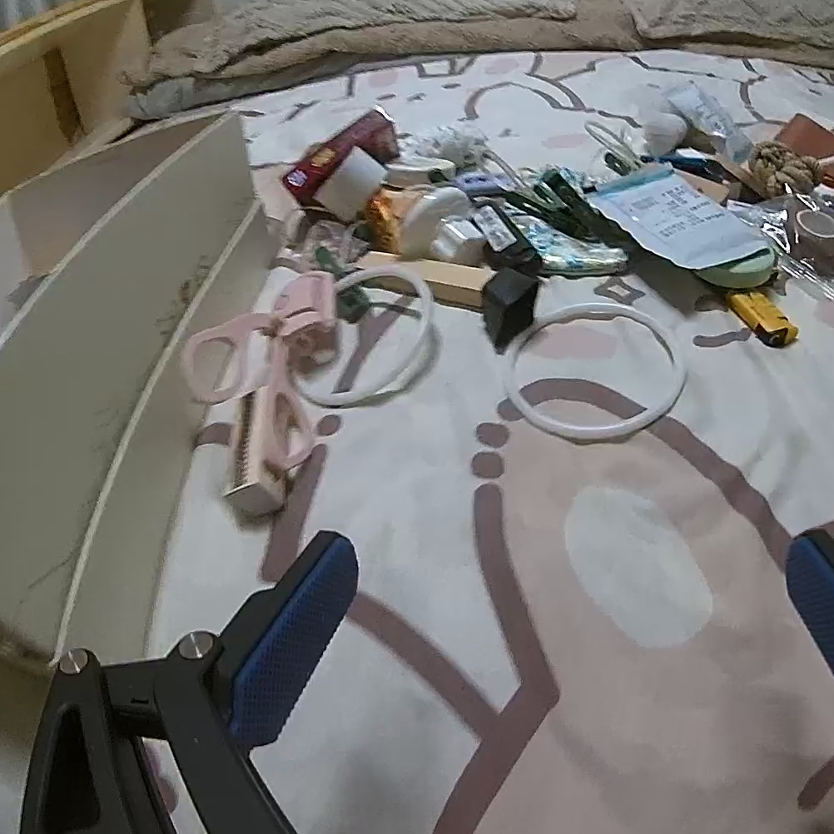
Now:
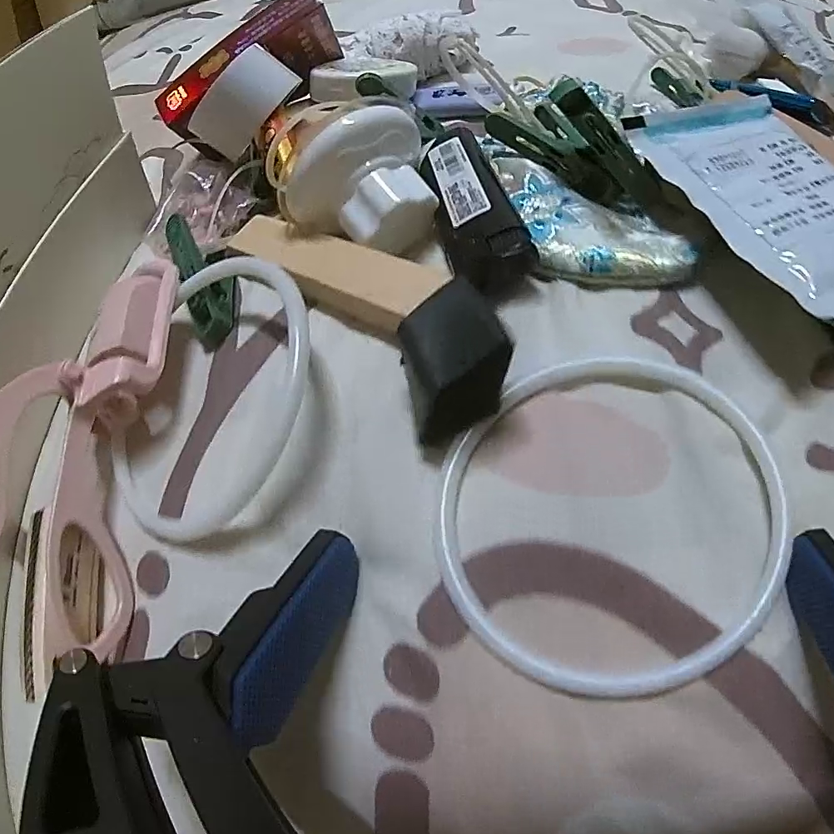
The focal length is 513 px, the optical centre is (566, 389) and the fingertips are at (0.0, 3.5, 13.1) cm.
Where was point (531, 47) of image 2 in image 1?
[523, 144]
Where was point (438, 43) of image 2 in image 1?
[464, 146]
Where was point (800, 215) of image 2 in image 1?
[681, 225]
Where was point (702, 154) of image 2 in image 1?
[628, 202]
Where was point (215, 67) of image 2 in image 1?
[323, 160]
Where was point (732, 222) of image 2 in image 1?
[642, 233]
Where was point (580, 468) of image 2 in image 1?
[574, 350]
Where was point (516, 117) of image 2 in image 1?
[523, 192]
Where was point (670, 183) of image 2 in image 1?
[610, 220]
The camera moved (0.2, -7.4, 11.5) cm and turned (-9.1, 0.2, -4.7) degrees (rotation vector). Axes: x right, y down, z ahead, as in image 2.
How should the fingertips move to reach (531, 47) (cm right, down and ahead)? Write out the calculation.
Match in image 1: (523, 144)
Lens distortion: too large to triangulate
Depth by eye ~ 25.4 cm
Right of the camera ~ -2.1 cm
Down from the camera ~ -20.3 cm
From the fingertips = (right, down, depth) - fingertips = (-2.1, -20.3, 25.4) - (0.0, 3.5, 13.1) = (-2.1, -23.8, 12.3) cm
Between the fingers? no
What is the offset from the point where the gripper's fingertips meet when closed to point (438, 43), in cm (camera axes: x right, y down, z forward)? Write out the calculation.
Match in image 1: (464, 146)
Lens distortion: too large to triangulate
Depth by eye ~ 21.7 cm
Right of the camera ~ -6.7 cm
Down from the camera ~ -18.0 cm
From the fingertips = (right, down, depth) - fingertips = (-6.7, -18.0, 21.7) - (0.0, 3.5, 13.1) = (-6.7, -21.5, 8.6) cm
Between the fingers? no
